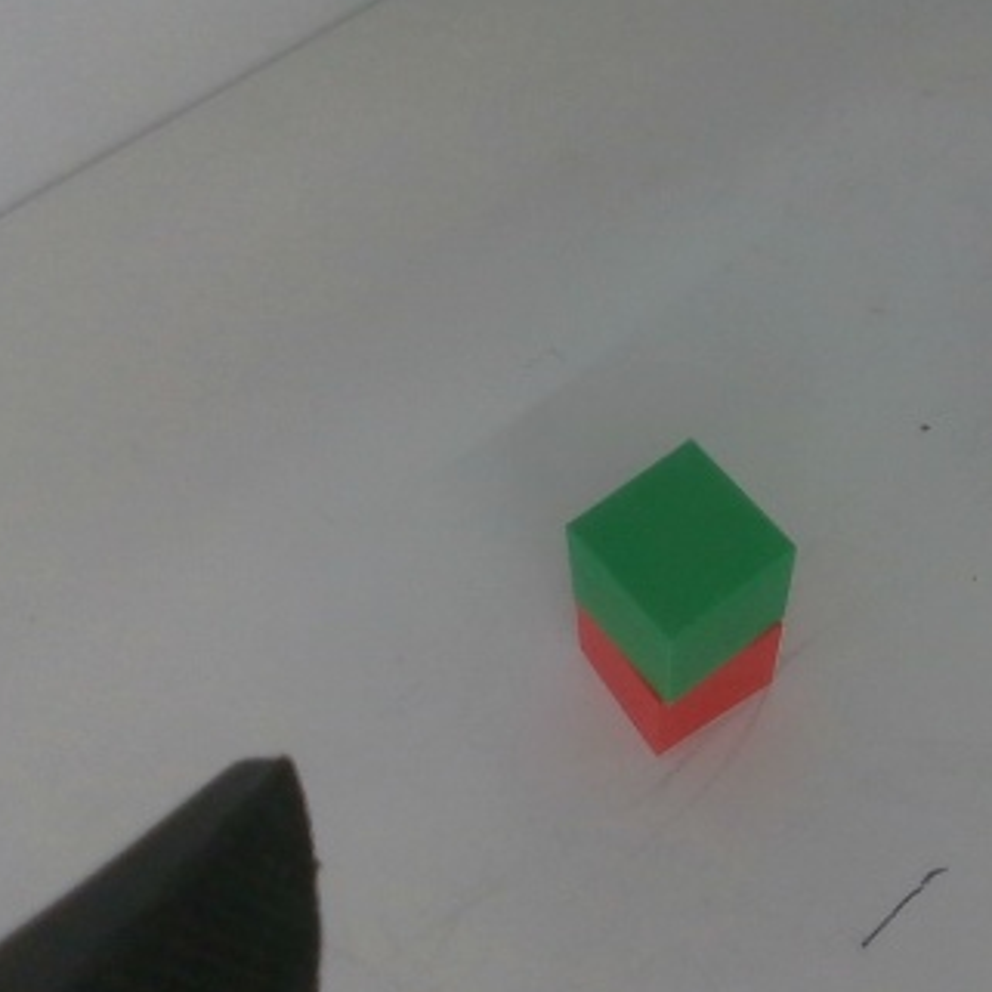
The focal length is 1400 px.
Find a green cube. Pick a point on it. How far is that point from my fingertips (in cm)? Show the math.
Where the fingertips would meet: pixel (750, 859), depth ≈ 11.9 cm
Green cube: pixel (681, 557), depth ≈ 41.4 cm
Forward = object depth - fingertip depth = 41.4 - 11.9 = 29.5 cm
Right of the fingertips ≈ -1.0 cm
Down from the fingertips ≈ -1.3 cm
Total distance = √(forward² + right² + down²) = √(29.5² + (-1.0)² + (-1.3)²) = 29.5 cm
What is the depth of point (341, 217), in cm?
64.2
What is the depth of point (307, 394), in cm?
58.9
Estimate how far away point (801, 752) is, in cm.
49.8
